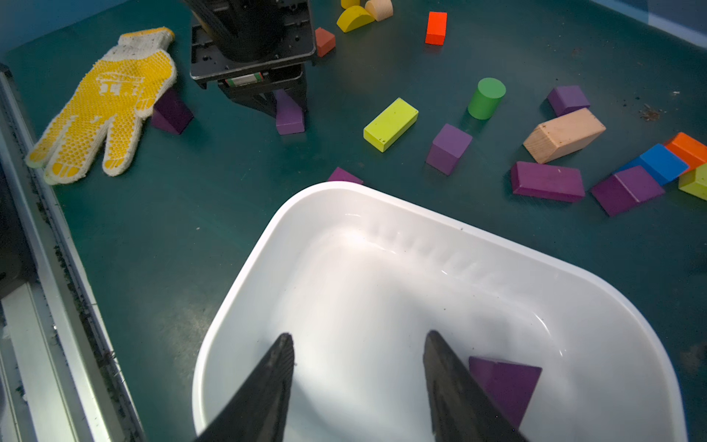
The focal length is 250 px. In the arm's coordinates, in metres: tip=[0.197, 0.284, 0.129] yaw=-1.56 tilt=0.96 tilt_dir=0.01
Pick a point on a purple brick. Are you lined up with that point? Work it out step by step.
Purple brick: pixel (170, 113)
Going straight down, the gripper lands at: (355, 353)
Gap right in the image ≈ -0.210 m
Gap up in the image ≈ 0.220 m
Image right, in the arm's axes = (cos(yaw), sin(yaw)) = (cos(-1.56), sin(-1.56)) = (0.011, -1.000)
Image up, in the arm's axes = (-sin(yaw), cos(yaw)) = (1.000, 0.011)
Move = gap right × image right + gap up × image up = -0.210 × (0.011, -1.000) + 0.220 × (1.000, 0.011) = (0.218, 0.212) m
Goal = tip + move = (0.197, 0.284) + (0.218, 0.212) = (0.415, 0.496) m
Length of the move = √(0.218² + 0.212²) = 0.304 m
Lined up (within 0.02 m)? 0.304 ≥ 0.02, so no
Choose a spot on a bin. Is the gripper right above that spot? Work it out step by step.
Bin: pixel (344, 191)
Going straight down, the gripper lands at: (355, 353)
Gap right in the image ≈ -0.008 m
Gap up in the image ≈ 0.100 m
Image right, in the arm's axes = (cos(yaw), sin(yaw)) = (cos(-1.56), sin(-1.56)) = (0.011, -1.000)
Image up, in the arm's axes = (-sin(yaw), cos(yaw)) = (1.000, 0.011)
Move = gap right × image right + gap up × image up = -0.008 × (0.011, -1.000) + 0.100 × (1.000, 0.011) = (0.100, 0.009) m
Goal = tip + move = (0.197, 0.284) + (0.100, 0.009) = (0.297, 0.293) m
Length of the move = √(0.100² + 0.009²) = 0.100 m
Lined up (within 0.02 m)? 0.100 ≥ 0.02, so no
